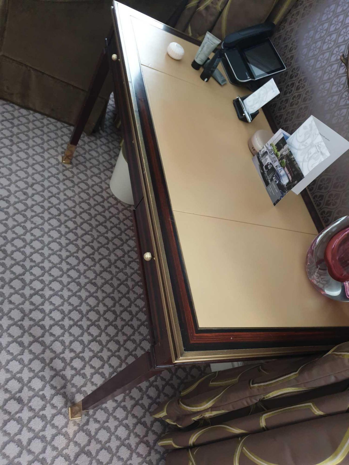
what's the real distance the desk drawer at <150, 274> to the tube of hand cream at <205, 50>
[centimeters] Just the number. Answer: 81
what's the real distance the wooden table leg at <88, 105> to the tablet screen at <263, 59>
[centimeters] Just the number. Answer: 71
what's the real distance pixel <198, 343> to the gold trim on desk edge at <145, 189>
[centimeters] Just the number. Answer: 42
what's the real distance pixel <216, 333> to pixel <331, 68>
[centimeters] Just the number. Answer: 100
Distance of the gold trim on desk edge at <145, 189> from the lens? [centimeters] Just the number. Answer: 116
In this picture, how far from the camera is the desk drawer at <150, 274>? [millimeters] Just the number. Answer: 1134
